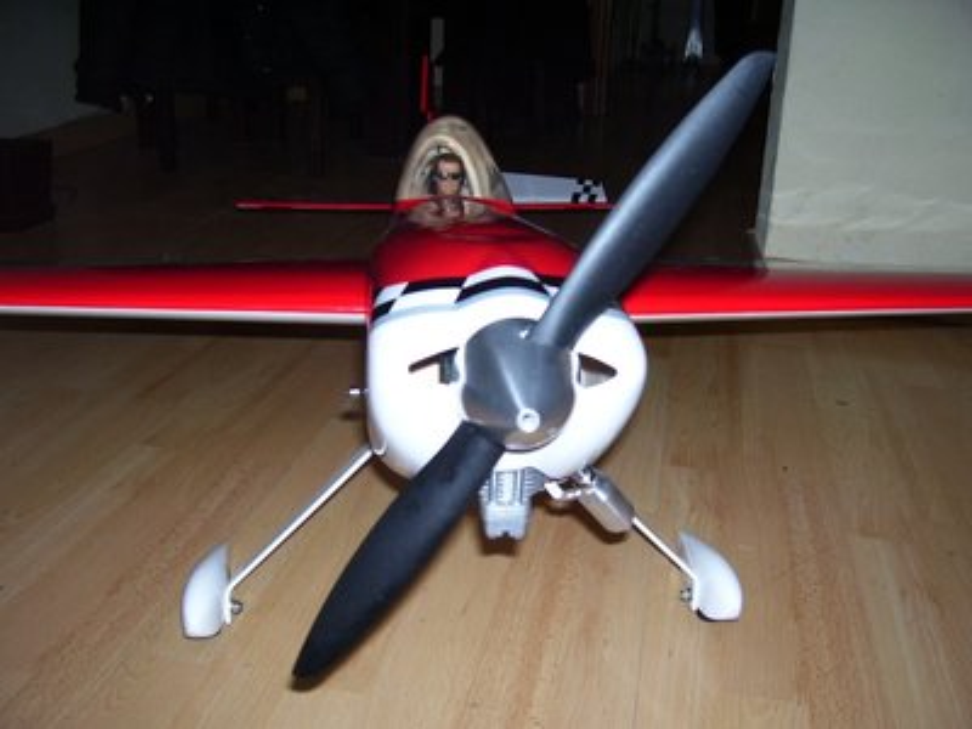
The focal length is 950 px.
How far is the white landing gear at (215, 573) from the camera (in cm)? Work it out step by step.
Endpoints: (363, 447), (198, 638)
True span ≈ 20.6 cm
Span in pixels = √((363 − 198)² + (638 − 447)²) = 252 px
Depth = focal length × true span / span in pixels = 950 × 20.6 / 252 = 77.7 cm
